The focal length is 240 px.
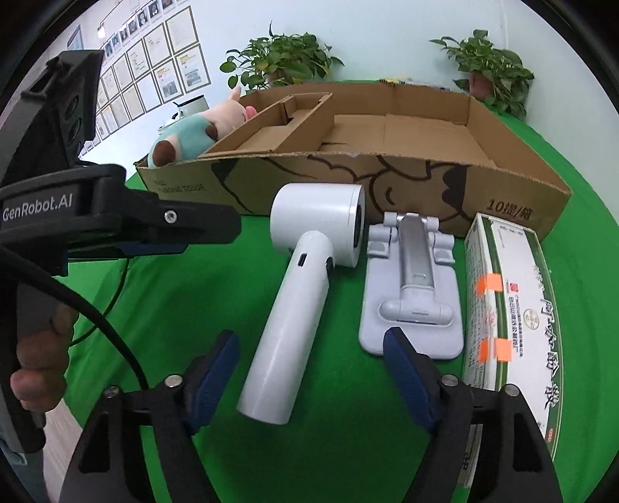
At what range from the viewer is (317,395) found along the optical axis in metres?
0.126

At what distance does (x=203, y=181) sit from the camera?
21.4 centimetres

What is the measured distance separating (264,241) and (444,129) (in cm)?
41.1

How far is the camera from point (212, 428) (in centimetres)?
11.4

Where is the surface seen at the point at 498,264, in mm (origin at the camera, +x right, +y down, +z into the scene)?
(127, -3, 123)

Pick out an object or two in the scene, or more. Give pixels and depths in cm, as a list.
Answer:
- cardboard box (348, 170): 16.9 cm
- phone stand (414, 294): 13.5 cm
- hair dryer (306, 279): 13.1 cm
- green counter (174, 302): 18.2 cm
- carton (511, 310): 10.2 cm

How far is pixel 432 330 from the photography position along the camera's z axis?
0.421 feet

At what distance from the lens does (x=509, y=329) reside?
0.096m

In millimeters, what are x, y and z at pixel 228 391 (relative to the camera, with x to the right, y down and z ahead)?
(-52, 78, 131)

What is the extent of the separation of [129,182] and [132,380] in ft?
1.526

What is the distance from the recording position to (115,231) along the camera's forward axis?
7.5 centimetres

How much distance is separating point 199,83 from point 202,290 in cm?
176.2

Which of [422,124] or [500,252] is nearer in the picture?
[500,252]

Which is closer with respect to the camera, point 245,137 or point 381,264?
point 381,264

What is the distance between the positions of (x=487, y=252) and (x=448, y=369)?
3.30 inches

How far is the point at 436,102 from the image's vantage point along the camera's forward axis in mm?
349

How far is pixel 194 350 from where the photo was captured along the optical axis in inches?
5.94
